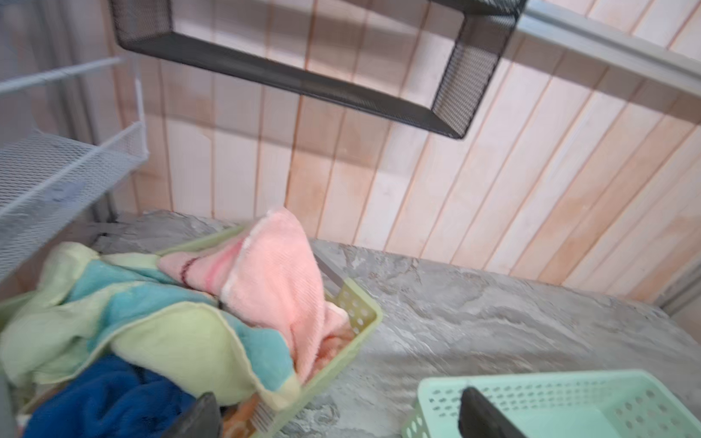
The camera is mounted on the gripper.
Are the camera and the pink towel near [278, 266] separated by more than 20 inches?
No.
Are the camera and the yellow-green basket near [365, 308] separated by more than 6.3 inches?
Yes.
Are the camera and the surface at [165, 379] separated by more than 3 inches?
Yes.
Are the camera and the surface at [524, 383] separated by more than 5 inches?
Yes.
Are the camera and the surface at [637, 49] separated by more than 8.6 inches?
Yes.
Are the camera and the surface at [551, 429] separated by more than 7 inches?
Yes.
